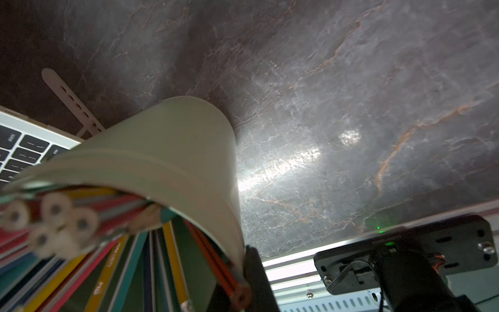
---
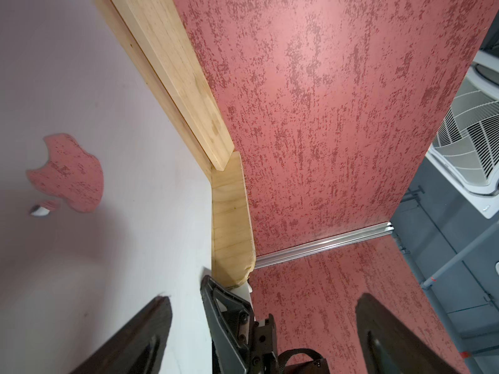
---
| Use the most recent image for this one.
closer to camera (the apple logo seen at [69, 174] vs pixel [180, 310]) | The apple logo seen at [69, 174]. |
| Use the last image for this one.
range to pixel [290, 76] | 34.5 centimetres. |
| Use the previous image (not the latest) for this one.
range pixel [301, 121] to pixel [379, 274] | 18.9 centimetres. |
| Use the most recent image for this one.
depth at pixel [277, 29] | 29.7 centimetres. |
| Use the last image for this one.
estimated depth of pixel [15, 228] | 7.4 centimetres. |
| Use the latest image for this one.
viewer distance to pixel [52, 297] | 7.9 centimetres. |
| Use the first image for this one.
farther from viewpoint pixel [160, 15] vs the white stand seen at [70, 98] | The white stand seen at [70, 98]. |
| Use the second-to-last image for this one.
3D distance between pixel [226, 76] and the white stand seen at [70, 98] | 22.8 centimetres. |
